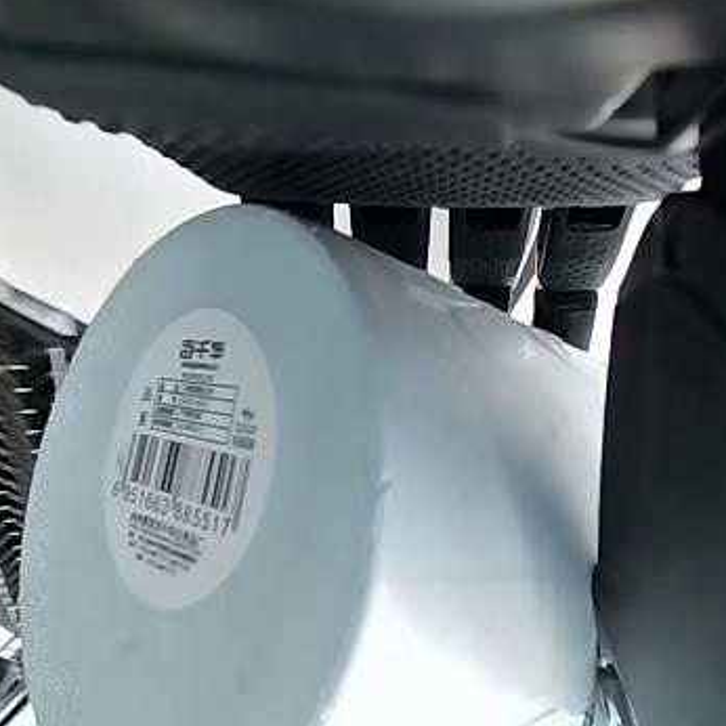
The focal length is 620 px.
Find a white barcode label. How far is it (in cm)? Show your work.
Pixel: (196, 431)
Endpoints: (179, 605), (204, 312)
Size in pixels = sqrt((204 - 179)**2 + (605 - 312)**2) = 294 px
Actual size ~ 3.3 cm
Distance = focal length * actual size / size in pixels = 620 * 3.3 / 294 = 7.0 cm
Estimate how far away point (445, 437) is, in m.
0.062
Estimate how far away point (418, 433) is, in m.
0.059
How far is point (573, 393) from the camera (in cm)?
8.5
